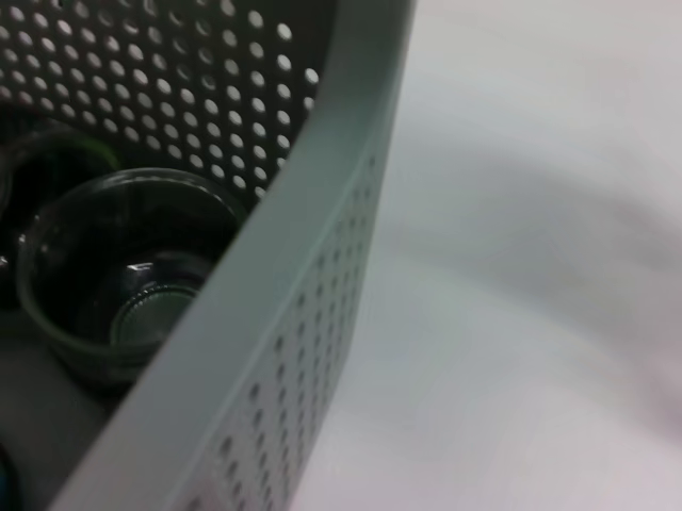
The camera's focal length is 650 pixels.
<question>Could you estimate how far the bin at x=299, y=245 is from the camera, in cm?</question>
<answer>The depth is 8.2 centimetres.</answer>
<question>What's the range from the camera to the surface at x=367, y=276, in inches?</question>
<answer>Around 10.8 inches.</answer>
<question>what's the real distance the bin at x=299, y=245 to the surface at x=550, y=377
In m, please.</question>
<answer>approx 0.195 metres</answer>
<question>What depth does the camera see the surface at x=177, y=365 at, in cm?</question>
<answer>It's roughly 7.1 centimetres from the lens.</answer>
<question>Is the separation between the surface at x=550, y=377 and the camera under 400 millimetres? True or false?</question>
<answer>True.</answer>
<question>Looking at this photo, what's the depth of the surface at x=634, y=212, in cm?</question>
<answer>Maybe 30.7 centimetres.</answer>
